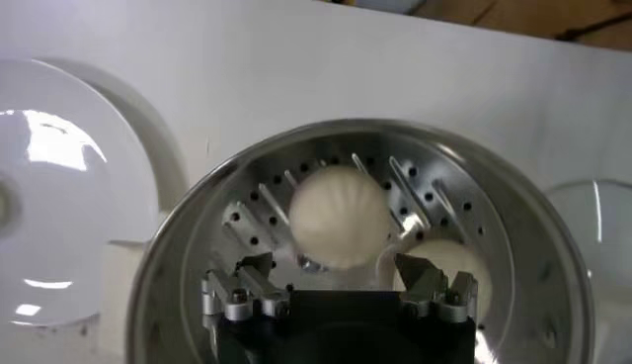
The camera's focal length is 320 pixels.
Of the two, pixel <351, 298> and pixel <306, 59>, the one nearest the camera is pixel <351, 298>.
Relative to the camera, pixel <262, 106> sits at a depth of 38.8 centimetres.
Pixel <300, 203> is at a depth of 23.0 centimetres.
The z-distance from the camera to pixel <340, 76> is 38.6 centimetres.
The depth of pixel <157, 59> is 37.5 centimetres.
The estimated depth of pixel <254, 253> from the camera is 27.1 centimetres.
